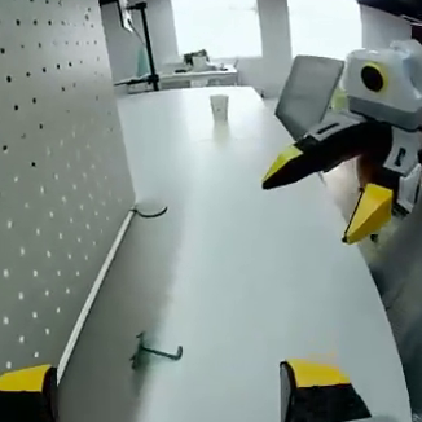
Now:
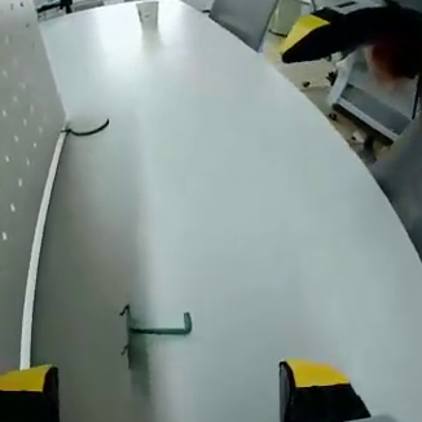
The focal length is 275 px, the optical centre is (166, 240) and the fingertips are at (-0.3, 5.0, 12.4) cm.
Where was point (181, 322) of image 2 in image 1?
[175, 351]
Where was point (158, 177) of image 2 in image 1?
[192, 258]
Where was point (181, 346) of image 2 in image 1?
[171, 367]
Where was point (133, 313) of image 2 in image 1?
[146, 337]
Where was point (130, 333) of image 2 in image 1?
[139, 349]
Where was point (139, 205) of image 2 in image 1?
[172, 274]
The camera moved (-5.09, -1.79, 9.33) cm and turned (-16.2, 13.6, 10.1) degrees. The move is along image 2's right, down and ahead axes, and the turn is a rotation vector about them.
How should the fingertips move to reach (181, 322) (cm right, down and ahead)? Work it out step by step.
Same point in image 1: (175, 351)
Lens distortion: small
Without the rotation = (175, 351) rotated by (16.2, -13.6, -10.1) degrees = (122, 271)
Shift in x = 122 - 181 = -59 px
Pixels from centre = 122 - 166 = -44 px
Depth = (focal length * move right - pixels from centre * move ahead) / shift = (275 * (-5.09) - (-44) * 9.33) / (-59) = (-1399.75 - (-410.52)) / (-59) = -989.23 / (-59) = 16.8 cm
Right of the camera ~ 0.9 cm
Down from the camera ~ 5.2 cm
From the fingertips = (right, down, depth) - fingertips = (0.9, 5.2, 16.8) - (-0.3, 5.0, 12.4) = (1.2, 0.2, 4.4) cm
Between the fingers? no
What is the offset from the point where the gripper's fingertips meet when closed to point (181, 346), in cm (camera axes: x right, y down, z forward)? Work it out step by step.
Same point in image 1: (171, 367)
Lens distortion: too large to triangulate
Estimated depth ~ 16.9 cm
Right of the camera ~ 1.0 cm
Down from the camera ~ 6.9 cm
From the fingertips = (right, down, depth) - fingertips = (1.0, 6.9, 16.9) - (-0.3, 5.0, 12.4) = (1.3, 1.9, 4.5) cm
Between the fingers? no
